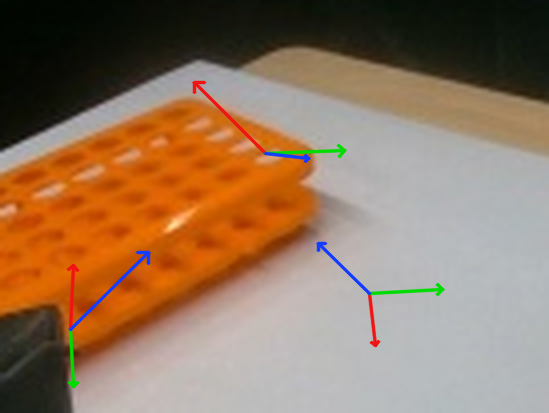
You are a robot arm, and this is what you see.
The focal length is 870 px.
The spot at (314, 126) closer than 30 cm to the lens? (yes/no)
No

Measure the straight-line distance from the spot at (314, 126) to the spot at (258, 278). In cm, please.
Close to 17.3 cm.

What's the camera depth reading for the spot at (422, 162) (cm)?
About 51.9 cm from the camera.

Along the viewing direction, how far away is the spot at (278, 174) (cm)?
The spot at (278, 174) sits about 43.9 cm away.

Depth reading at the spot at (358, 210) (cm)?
48.4 cm, roughly.

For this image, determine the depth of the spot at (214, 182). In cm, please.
It's roughly 43.9 cm from the lens.

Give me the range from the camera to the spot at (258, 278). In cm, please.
44.6 cm.

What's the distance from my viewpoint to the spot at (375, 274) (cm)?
Looks like 42.8 cm.

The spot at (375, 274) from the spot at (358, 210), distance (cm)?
Estimated: 6.4 cm.

